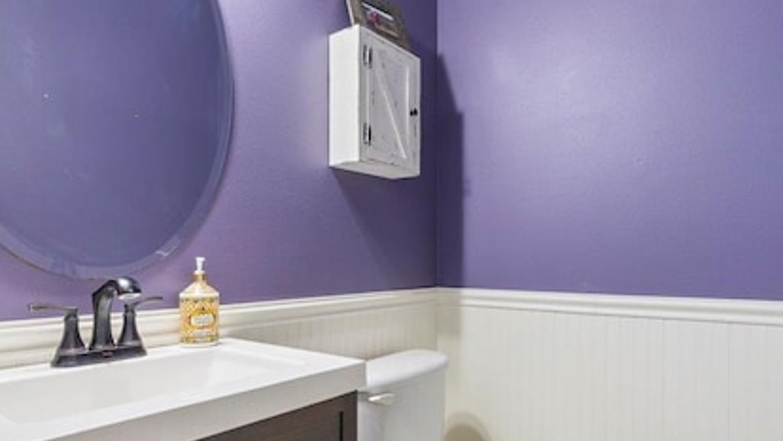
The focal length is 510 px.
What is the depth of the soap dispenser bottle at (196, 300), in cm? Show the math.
Edge pixels: (199, 255), (199, 345)
Real span ≈ 20.2 cm
Span in the image = 345 − 255 = 90 px
Distance = focal length × real span / span in the image = 510 × 20.2 / 90 = 114.5 cm
